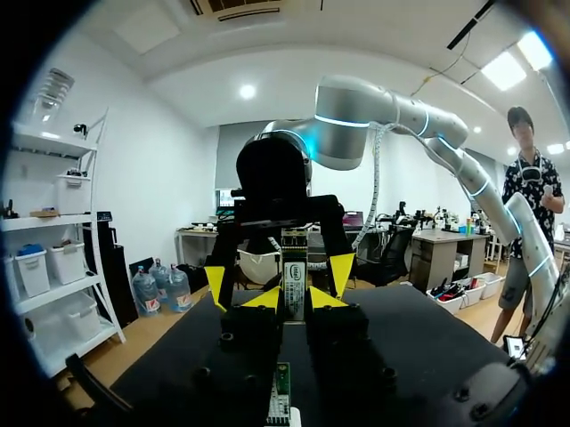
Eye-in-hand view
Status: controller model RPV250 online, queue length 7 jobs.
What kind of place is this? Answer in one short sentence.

It is an indoor lab or workshop with white walls and bright ceiling lights.

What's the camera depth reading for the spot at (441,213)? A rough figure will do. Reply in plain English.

Looks like 7 feet.

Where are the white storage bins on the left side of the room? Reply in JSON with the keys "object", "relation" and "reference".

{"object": "white storage bins", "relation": "on", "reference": "white shelving unit"}

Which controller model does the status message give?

RPV250

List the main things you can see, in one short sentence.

There is a black gripper with yellow tips, a silvery robot arm with glowing blue rings, a person, white shelves with bins, large water bottles, desks and a black office chair.

